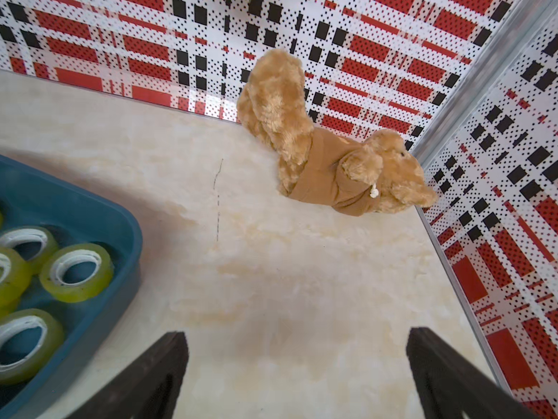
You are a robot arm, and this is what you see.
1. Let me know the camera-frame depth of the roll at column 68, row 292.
21.7 centimeters
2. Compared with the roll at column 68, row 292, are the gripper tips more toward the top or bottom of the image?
bottom
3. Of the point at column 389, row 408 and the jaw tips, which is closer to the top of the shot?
the jaw tips
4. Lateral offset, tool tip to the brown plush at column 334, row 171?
5.5 centimeters right
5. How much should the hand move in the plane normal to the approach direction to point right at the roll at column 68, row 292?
20.3 centimeters left / 6.9 centimeters down
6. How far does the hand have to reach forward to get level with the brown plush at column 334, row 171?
25.7 centimeters
